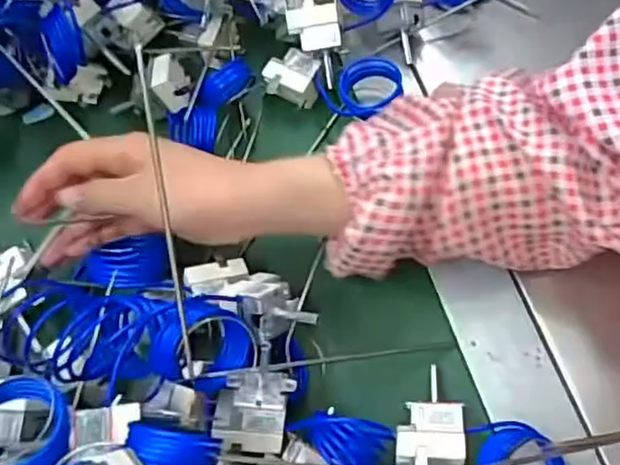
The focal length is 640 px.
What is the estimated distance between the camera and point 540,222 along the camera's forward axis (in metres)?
0.34

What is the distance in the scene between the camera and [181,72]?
1.524 ft

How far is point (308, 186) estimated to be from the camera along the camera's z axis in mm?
357

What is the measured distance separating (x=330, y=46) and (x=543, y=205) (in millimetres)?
182

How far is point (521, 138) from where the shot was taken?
329mm

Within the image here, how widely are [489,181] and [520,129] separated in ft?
0.11

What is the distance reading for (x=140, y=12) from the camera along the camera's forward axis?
462 mm

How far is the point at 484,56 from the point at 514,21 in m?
0.04

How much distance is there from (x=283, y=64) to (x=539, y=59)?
0.21 metres

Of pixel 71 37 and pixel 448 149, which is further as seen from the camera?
pixel 71 37

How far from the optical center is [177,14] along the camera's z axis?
1.514 ft

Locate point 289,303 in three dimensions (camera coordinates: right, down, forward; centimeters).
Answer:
(-1.0, 3.9, 36.2)

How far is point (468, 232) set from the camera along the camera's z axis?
34.8 cm

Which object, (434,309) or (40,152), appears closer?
(434,309)

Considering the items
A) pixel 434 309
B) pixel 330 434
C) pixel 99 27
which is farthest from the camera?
pixel 99 27

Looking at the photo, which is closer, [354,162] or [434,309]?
[354,162]

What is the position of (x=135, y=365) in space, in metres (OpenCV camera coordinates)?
(-0.090, 0.069, 0.355)

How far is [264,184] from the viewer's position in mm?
357

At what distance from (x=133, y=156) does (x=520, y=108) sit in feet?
0.71

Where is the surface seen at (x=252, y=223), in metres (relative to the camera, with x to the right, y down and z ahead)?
(-0.032, -0.006, 0.369)

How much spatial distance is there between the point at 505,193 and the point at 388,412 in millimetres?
142

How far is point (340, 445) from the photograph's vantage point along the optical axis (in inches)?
13.29

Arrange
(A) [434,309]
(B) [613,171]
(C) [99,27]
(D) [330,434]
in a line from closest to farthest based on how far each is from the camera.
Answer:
(B) [613,171] < (D) [330,434] < (A) [434,309] < (C) [99,27]
